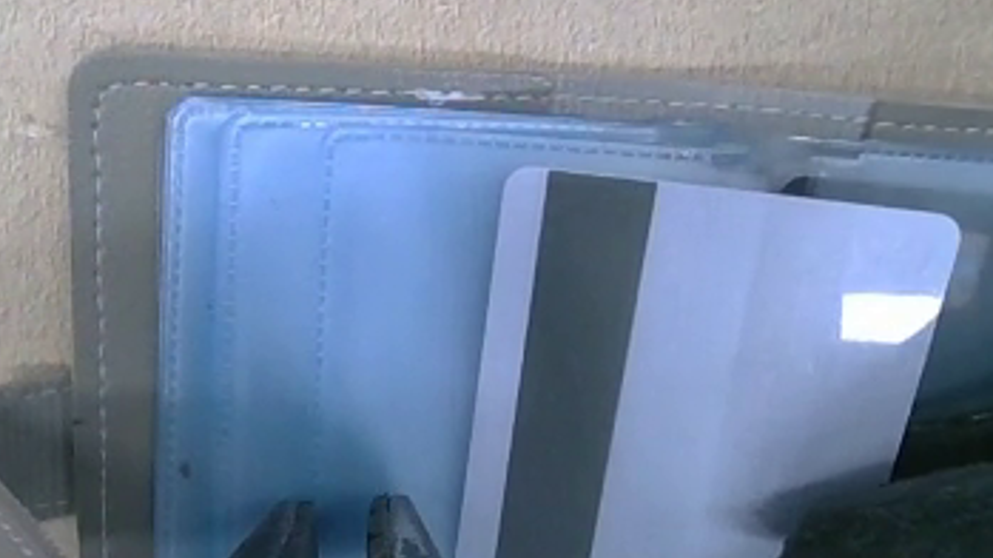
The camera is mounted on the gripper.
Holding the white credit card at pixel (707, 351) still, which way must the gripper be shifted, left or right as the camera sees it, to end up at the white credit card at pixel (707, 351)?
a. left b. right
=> b
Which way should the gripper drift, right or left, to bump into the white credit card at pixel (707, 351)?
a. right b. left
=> a
